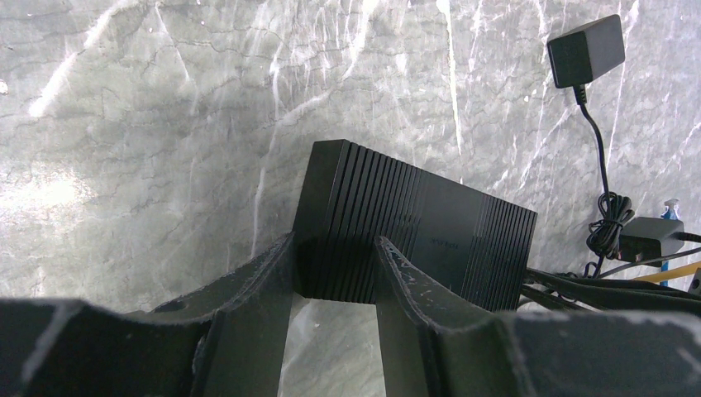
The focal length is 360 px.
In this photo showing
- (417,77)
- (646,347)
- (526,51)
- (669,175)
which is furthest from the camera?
(669,175)

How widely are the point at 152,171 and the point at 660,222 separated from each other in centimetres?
40.2

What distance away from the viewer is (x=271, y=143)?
15.6cm

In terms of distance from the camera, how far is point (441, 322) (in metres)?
0.07

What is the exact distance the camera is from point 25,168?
4.55 inches

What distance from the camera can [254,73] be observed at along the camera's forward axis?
0.494 feet

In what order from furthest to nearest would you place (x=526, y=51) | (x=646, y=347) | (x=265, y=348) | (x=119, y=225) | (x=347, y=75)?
1. (x=526, y=51)
2. (x=347, y=75)
3. (x=119, y=225)
4. (x=265, y=348)
5. (x=646, y=347)

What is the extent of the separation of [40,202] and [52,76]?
4.2 centimetres

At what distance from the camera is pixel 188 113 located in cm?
13.9

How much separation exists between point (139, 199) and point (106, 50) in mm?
53

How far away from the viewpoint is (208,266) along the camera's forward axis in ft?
0.48

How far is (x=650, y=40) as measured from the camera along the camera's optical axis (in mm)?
331

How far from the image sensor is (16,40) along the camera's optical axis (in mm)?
113

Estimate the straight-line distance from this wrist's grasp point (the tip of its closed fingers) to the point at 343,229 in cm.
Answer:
0.7

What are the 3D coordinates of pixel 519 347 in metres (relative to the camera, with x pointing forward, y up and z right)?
(0.032, -0.013, 0.016)

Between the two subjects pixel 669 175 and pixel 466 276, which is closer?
pixel 466 276

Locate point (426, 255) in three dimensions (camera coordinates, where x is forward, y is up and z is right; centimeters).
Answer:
(17.2, -2.7, 3.7)

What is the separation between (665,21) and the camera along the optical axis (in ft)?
1.12

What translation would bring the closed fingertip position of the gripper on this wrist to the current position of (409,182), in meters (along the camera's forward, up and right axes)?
(0.015, 0.026, 0.034)

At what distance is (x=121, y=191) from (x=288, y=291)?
0.07m

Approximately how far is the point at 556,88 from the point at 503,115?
0.210ft

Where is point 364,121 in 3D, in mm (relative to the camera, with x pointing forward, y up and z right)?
(180, 40, 8)

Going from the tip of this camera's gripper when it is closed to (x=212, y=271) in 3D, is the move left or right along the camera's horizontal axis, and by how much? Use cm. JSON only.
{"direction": "left", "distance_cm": 5.1}

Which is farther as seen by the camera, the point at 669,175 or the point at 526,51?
the point at 669,175

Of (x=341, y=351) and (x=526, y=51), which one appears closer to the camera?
(x=341, y=351)

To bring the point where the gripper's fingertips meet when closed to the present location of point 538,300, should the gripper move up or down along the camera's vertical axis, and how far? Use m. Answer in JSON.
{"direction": "down", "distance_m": 0.042}

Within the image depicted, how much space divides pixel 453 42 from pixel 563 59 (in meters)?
0.10
